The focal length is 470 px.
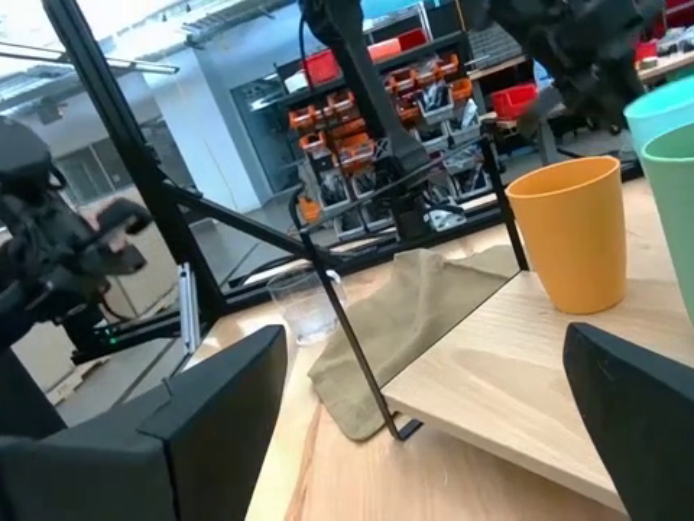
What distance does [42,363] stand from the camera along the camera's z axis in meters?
2.923

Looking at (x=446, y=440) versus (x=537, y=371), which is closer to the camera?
(x=537, y=371)

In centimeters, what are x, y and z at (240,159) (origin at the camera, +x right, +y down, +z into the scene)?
(-116.3, -110.8, 527.9)

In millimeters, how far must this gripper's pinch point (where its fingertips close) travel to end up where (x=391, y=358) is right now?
337

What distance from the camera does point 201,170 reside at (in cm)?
529.4

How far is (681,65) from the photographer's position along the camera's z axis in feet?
6.363

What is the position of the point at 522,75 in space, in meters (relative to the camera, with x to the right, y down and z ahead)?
(1.308, -1.371, 3.402)

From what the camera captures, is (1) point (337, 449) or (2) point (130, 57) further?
(2) point (130, 57)

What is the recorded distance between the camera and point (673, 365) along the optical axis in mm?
77

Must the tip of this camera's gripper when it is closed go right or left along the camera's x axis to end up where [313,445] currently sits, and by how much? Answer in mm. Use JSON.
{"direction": "left", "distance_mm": 45}

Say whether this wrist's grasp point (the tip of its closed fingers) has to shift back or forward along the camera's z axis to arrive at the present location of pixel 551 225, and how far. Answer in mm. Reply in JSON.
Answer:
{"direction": "forward", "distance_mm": 195}

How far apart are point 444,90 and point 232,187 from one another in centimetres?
373.2

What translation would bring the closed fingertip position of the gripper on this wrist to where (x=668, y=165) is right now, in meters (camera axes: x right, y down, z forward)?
(0.132, -0.064, 0.100)

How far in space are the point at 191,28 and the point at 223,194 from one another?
1.711 meters

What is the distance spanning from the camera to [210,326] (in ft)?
2.476

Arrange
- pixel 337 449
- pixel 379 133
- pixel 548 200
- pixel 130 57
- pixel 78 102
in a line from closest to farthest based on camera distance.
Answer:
1. pixel 548 200
2. pixel 337 449
3. pixel 379 133
4. pixel 78 102
5. pixel 130 57

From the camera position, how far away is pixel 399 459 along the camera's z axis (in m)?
0.331

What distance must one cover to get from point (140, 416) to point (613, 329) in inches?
12.28

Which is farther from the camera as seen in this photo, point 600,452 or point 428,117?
point 428,117

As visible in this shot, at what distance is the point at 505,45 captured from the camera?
11.019 ft

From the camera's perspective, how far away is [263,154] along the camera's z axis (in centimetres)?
528.0

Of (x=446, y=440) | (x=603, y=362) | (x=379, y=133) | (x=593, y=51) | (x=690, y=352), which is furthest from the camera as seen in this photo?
(x=379, y=133)

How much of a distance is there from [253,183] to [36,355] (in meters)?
2.920

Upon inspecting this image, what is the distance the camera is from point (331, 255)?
0.737 meters

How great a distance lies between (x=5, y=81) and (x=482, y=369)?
5172mm

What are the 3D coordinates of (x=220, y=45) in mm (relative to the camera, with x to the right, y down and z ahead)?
(-1305, -2229, 4965)

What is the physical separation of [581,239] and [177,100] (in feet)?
17.930
